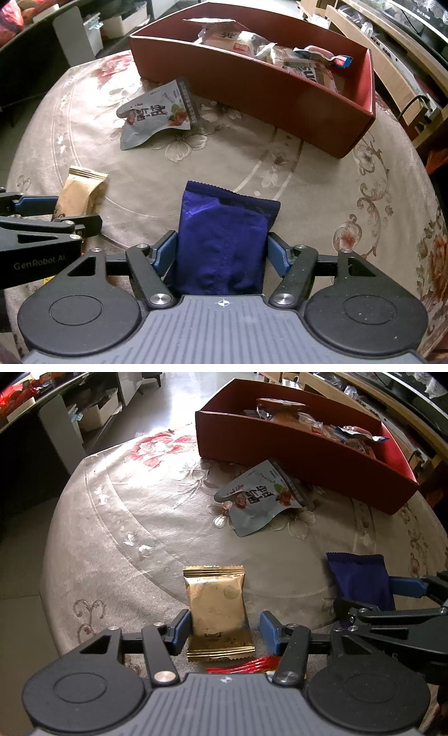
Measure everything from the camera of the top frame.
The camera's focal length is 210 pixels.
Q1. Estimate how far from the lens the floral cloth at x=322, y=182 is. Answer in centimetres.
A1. Estimated at 18.3 cm.

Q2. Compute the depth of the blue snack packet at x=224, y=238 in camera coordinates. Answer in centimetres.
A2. The camera is 12.8 cm from the blue snack packet at x=224, y=238.

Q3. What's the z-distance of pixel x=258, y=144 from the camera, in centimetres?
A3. Pixel x=258, y=144 sits about 19.8 cm away.

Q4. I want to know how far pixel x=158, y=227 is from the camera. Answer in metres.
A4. It's about 0.163 m away.

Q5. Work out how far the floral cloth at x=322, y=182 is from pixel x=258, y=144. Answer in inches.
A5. About 2.8 in, straight-line.

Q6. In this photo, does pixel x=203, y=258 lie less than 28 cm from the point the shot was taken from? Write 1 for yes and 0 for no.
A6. 1

